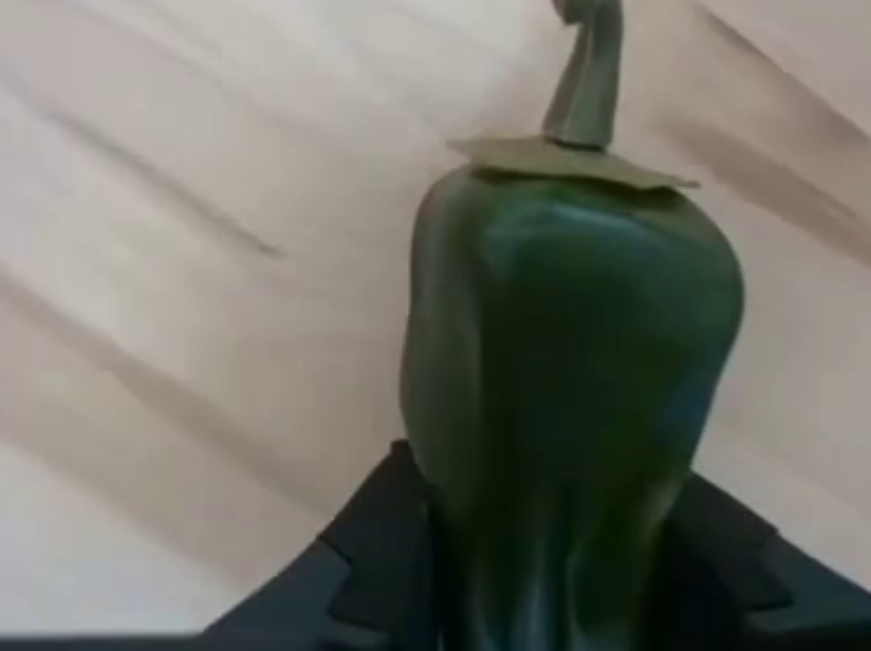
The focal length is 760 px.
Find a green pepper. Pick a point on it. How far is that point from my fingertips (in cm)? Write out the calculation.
Where the fingertips would meet: at (522, 471), depth ≈ 10.9 cm
Green pepper: at (573, 264), depth ≈ 6.8 cm
Ahead = object depth - fingertip depth = 6.8 - 10.9 = -4.1 cm
Right of the fingertips ≈ 0.1 cm
Down from the fingertips ≈ -2.6 cm
Distance = √(ahead² + right² + down²) = √((-4.1)² + 0.1² + (-2.6)²) = 4.9 cm
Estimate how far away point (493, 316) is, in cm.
6.9
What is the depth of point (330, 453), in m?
0.107
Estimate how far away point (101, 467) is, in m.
0.109
